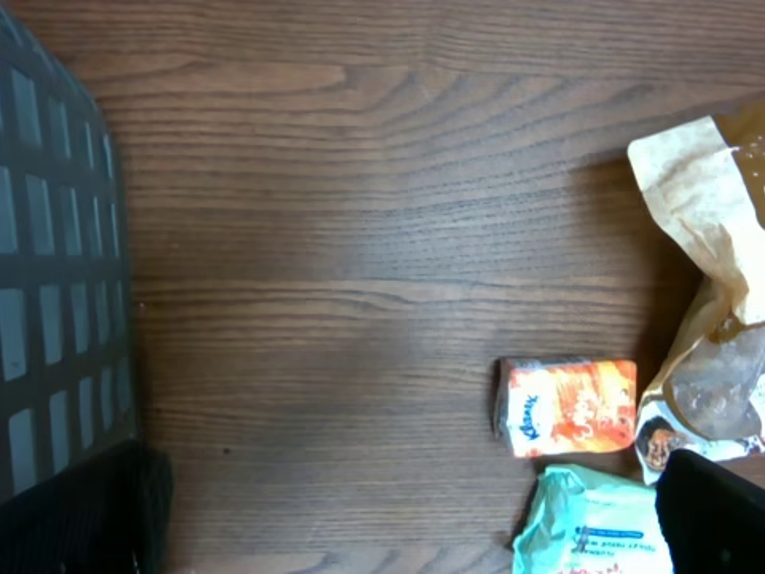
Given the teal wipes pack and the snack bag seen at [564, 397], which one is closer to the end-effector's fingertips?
snack bag
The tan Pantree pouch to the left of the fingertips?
No
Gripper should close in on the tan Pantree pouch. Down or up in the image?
up
